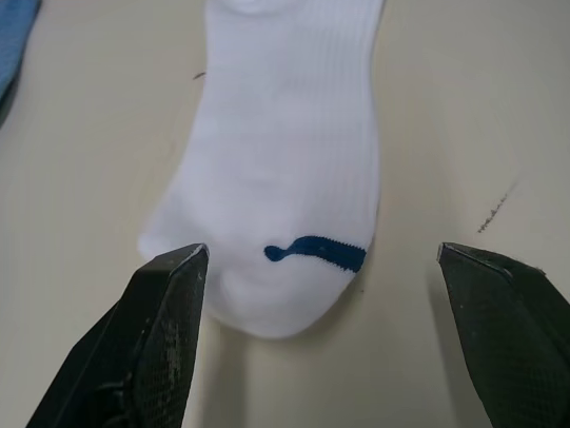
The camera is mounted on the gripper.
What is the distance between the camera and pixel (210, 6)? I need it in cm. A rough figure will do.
24 cm

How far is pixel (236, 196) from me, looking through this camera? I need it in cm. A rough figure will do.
16 cm

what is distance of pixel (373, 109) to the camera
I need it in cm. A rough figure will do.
17 cm

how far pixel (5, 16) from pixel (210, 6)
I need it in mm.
210 mm

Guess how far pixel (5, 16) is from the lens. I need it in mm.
338 mm

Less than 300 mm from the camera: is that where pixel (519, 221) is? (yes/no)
yes

